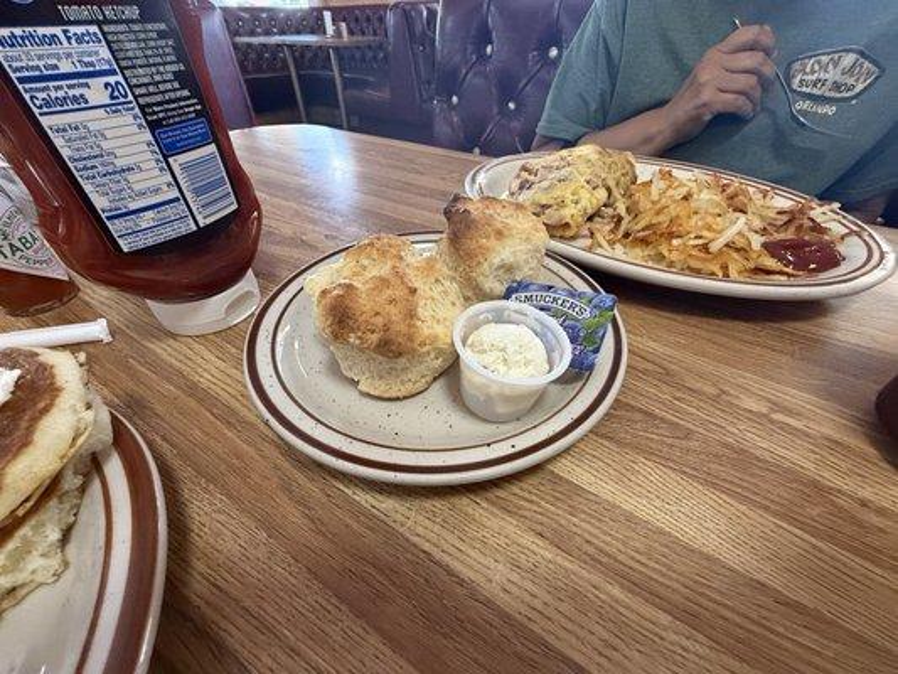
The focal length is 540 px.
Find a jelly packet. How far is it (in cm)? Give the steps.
Pixel: (571, 315)
Endpoints: (516, 282), (604, 337)
Size in the image = sqrt((604 - 516)^2 + (337 - 282)^2) = 104 px
Physical size ≈ 4.5 cm
Depth = focal length * physical size / size in the image = 540 * 4.5 / 104 = 23.4 cm
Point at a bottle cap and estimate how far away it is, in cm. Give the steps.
Pixel: (209, 309)
Endpoints: (160, 322), (260, 295)
Size in the image = sqrt((260 - 160)^2 + (322 - 295)^2) = 104 px
Physical size ≈ 5.2 cm
Depth = focal length * physical size / size in the image = 540 * 5.2 / 104 = 27.0 cm
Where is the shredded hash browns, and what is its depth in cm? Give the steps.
Pixel: (706, 226)
Endpoints: (588, 223), (841, 236)
Size in the image = sqrt((841 - 588)^2 + (236 - 223)^2) = 253 px
Physical size ≈ 15.8 cm
Depth = focal length * physical size / size in the image = 540 * 15.8 / 253 = 33.7 cm
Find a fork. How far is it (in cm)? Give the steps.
Pixel: (792, 101)
Endpoints: (733, 17), (836, 137)
Size in the image = sqrt((836 - 733)^2 + (137 - 17)^2) = 158 px
Physical size ≈ 13.2 cm
Depth = focal length * physical size / size in the image = 540 * 13.2 / 158 = 45.1 cm
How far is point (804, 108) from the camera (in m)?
0.445
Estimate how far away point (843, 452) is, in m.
0.212
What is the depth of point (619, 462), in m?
0.213
